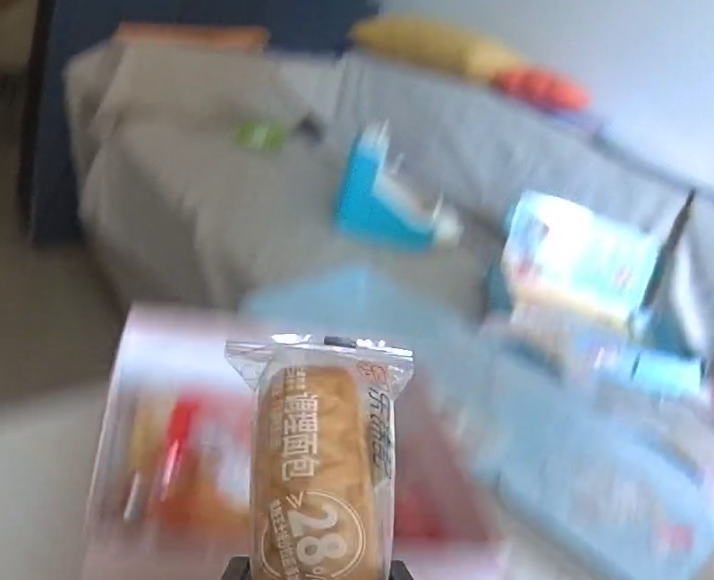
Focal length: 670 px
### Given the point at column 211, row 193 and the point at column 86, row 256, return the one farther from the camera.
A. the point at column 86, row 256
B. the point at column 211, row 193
A.

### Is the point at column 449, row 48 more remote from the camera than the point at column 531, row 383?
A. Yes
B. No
A.

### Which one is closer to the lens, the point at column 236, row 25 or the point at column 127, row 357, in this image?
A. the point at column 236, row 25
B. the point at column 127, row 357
B.

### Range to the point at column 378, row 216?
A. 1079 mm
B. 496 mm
A.

